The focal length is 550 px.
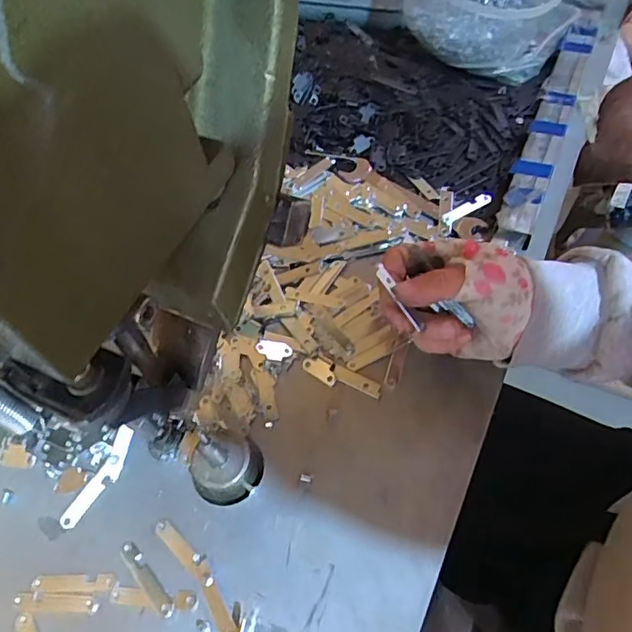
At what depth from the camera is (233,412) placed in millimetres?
395

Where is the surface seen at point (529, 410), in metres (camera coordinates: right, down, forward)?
(0.231, 0.102, 0.594)

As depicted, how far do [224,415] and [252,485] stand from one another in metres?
0.054

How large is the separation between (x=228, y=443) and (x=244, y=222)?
0.197 metres

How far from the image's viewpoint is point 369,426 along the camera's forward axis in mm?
379

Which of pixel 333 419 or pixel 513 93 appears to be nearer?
pixel 333 419

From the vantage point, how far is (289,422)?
38.7cm

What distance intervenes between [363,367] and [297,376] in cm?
4.9

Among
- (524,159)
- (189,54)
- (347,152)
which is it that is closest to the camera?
(189,54)

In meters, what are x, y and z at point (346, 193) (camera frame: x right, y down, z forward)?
(0.027, -0.110, 0.493)

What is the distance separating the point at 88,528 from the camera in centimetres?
36.2

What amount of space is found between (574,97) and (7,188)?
53.0 centimetres

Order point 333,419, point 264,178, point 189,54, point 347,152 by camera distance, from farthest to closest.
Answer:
point 347,152
point 333,419
point 264,178
point 189,54

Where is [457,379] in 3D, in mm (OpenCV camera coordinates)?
(100, 45, 390)

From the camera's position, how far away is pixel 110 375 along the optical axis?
0.187 m

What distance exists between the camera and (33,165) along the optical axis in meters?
0.123

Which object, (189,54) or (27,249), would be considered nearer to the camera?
(27,249)

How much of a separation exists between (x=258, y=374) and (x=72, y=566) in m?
0.172

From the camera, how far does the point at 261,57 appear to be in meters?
0.193

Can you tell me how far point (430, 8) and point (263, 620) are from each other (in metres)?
0.576

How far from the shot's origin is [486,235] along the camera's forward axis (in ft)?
1.486

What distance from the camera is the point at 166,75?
0.152 metres

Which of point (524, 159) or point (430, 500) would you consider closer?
point (430, 500)
